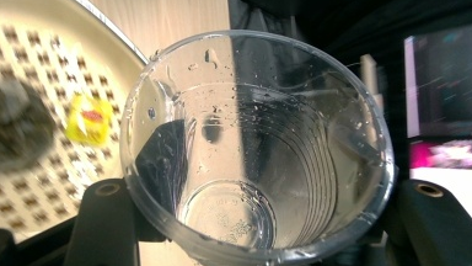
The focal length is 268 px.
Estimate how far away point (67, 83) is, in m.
0.17
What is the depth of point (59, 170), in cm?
16.3
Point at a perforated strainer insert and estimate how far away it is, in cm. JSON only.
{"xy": [3, 15], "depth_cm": 14.1}
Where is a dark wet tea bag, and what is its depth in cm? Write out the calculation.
Location: (3, 124)
Edge pixels: (10, 80), (10, 173)
Span in the image = 173 - 80 = 93 px
Actual span: about 5.0 cm
Distance from the camera = focal length * actual span / span in the image = 268 * 5.0 / 93 = 14.4 cm
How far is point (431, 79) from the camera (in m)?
1.47
